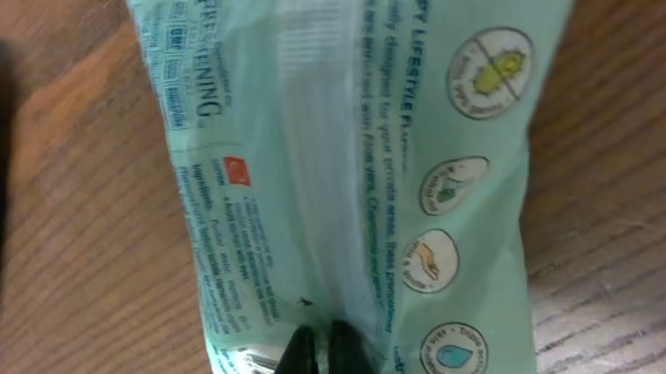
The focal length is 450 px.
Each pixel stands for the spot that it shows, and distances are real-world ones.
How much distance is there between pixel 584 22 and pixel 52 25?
124mm

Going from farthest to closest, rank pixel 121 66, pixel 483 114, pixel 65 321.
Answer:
pixel 65 321
pixel 121 66
pixel 483 114

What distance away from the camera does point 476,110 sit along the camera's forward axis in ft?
0.291

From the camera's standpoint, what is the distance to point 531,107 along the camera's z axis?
0.089m

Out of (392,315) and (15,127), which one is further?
(15,127)

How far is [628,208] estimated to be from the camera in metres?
0.092

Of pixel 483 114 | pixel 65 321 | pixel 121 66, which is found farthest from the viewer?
pixel 65 321

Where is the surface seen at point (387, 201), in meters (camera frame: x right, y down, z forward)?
(0.011, 0.003, 0.093)

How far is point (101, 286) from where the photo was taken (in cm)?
12.8

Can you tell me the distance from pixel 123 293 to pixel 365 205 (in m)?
0.080

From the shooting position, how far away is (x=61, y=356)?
138 mm

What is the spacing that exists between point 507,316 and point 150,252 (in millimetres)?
92

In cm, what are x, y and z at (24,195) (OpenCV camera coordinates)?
(-9.2, 0.3, 12.8)

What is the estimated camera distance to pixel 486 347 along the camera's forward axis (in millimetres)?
99

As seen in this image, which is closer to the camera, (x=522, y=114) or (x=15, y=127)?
(x=522, y=114)

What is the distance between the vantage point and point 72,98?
11.7 cm

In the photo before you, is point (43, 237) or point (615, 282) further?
point (43, 237)

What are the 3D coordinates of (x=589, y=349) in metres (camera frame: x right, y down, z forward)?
(0.057, 0.036, 0.099)

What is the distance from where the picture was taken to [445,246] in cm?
9.5

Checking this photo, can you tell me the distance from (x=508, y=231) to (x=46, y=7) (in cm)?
12.6

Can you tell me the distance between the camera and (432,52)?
0.085m

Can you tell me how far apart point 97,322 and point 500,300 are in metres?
0.114

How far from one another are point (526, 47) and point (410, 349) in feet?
0.218
